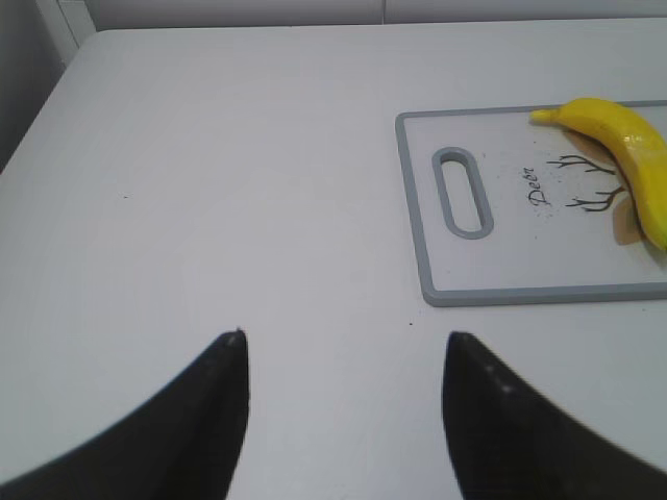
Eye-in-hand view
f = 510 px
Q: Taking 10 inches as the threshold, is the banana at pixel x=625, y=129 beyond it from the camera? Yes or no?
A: Yes
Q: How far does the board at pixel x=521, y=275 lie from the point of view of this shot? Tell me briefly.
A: Maybe 15.4 inches.
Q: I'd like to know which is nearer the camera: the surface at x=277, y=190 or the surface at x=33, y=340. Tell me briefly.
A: the surface at x=33, y=340
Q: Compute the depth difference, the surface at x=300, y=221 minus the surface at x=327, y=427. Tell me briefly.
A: Depth difference is 4.7 inches.
